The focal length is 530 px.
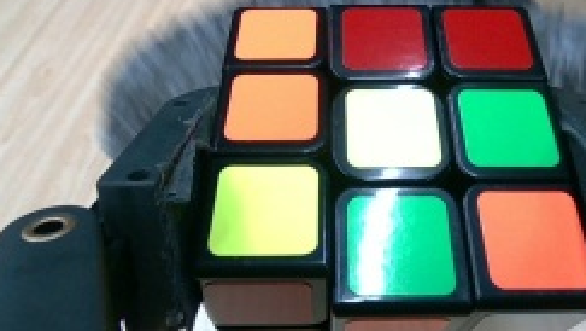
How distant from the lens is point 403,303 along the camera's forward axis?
0.074 m

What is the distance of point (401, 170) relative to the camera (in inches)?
3.32

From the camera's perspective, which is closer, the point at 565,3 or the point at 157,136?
the point at 157,136

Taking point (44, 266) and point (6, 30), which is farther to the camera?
point (6, 30)

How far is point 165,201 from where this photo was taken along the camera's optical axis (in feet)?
0.243

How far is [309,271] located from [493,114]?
42 mm

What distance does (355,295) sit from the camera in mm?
75

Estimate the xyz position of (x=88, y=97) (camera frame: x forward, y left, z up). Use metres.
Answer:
(0.352, 0.132, 0.044)

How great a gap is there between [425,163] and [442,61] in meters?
0.021

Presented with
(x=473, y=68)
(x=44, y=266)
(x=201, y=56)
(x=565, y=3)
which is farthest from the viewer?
(x=565, y=3)

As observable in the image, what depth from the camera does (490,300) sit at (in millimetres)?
73

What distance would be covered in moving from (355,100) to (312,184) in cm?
1.8

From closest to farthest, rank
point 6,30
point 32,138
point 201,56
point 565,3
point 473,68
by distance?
1. point 473,68
2. point 201,56
3. point 565,3
4. point 32,138
5. point 6,30

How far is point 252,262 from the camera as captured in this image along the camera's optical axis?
78mm

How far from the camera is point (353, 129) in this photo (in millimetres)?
88

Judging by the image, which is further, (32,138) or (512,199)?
(32,138)

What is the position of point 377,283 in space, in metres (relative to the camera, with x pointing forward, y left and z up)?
(0.075, -0.012, -0.017)

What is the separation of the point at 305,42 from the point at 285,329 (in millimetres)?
52

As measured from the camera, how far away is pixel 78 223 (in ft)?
0.242

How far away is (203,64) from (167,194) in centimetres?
6.5

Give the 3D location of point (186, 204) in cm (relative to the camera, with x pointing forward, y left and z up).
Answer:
(7.7, 1.5, -0.5)

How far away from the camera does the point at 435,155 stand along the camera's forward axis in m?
0.085
